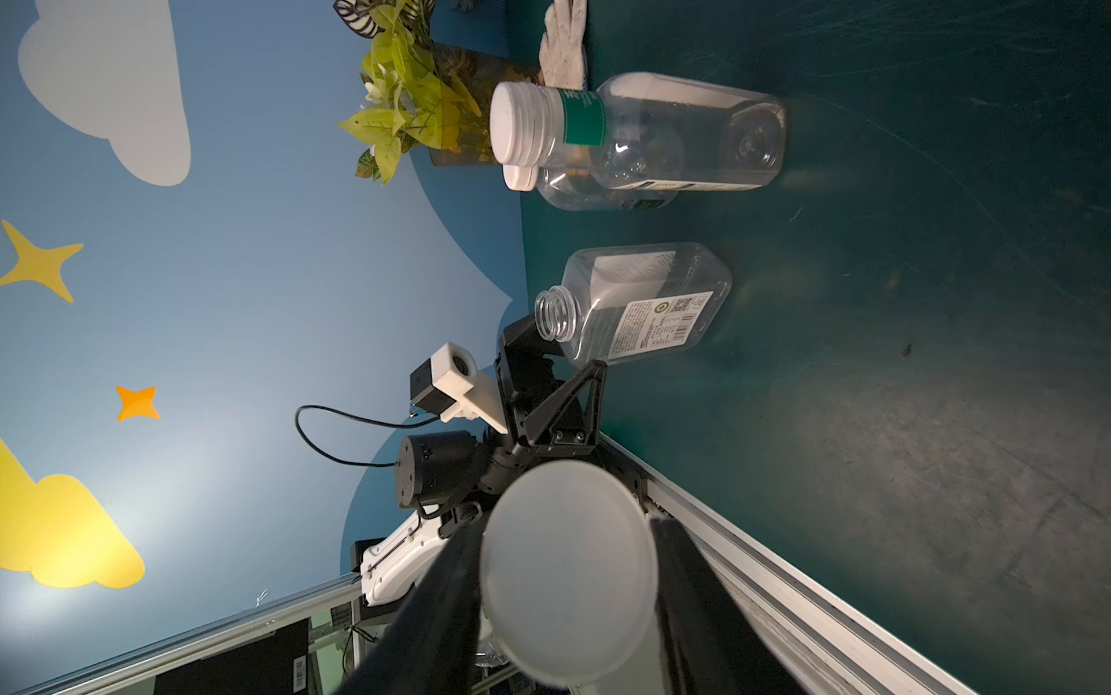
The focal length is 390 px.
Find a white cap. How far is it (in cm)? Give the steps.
Pixel: (569, 570)
Edges: (481, 581), (656, 563)
Size in the image = sqrt((656 - 481)^2 + (581 - 563)^2) = 176 px
Physical size: about 3.7 cm
Depth = focal length * physical size / size in the image = 390 * 3.7 / 176 = 8.2 cm
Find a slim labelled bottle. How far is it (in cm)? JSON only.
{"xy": [634, 305], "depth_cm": 30.0}
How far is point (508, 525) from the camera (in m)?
0.086
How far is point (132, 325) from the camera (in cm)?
56.7
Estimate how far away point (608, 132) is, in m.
0.227
